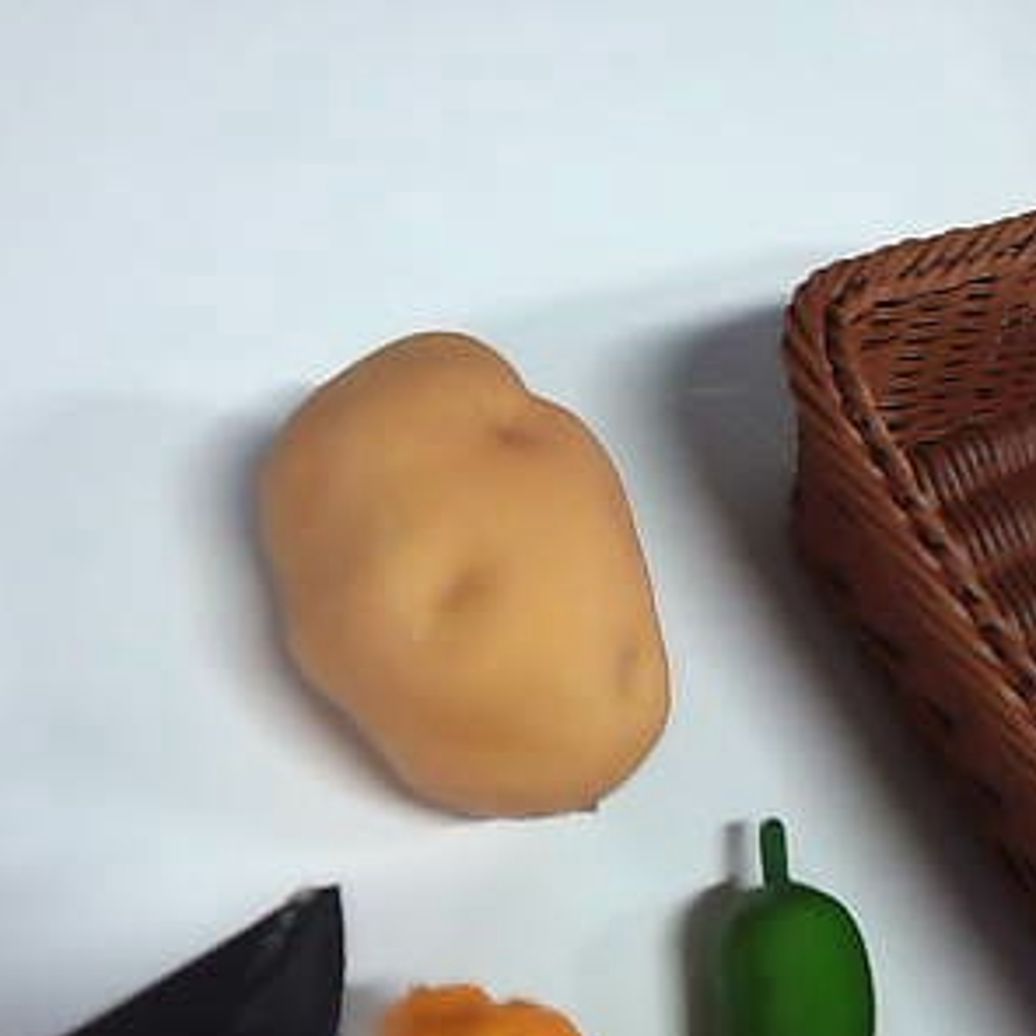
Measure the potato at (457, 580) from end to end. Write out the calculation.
Actual size ≈ 9.0 cm
Endpoints: (388, 346), (527, 816)
Size in pixels = √((527 − 388)² + (816 − 346)²) = 490 px
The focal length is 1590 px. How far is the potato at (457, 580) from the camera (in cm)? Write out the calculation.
Distance from the camera = focal length × actual size / size in pixels = 1590 × 9.0 / 490 = 29.2 cm
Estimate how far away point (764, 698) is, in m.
0.370
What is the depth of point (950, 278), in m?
0.373
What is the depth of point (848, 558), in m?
0.361
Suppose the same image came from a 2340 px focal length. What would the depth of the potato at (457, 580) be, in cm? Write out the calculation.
Distance from the camera = focal length × actual size / size in pixels = 2340 × 9.0 / 490 = 43.0 cm
